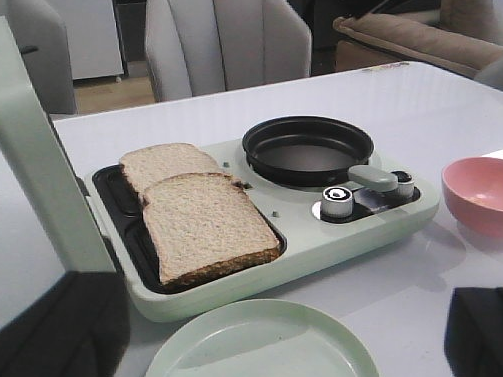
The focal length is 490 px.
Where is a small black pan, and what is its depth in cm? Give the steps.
Location: (293, 150)
Endpoints: (245, 151), (372, 151)
Span in the image = 372 − 245 = 127 px
Physical span ≈ 15.7 cm
Depth = focal length × physical span ÷ span in the image = 490 × 15.7 ÷ 127 = 60.6 cm
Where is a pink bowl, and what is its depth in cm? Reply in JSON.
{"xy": [500, 196], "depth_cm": 62.7}
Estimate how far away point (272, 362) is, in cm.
41.6
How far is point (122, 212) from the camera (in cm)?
50.9
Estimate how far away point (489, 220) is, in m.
0.537
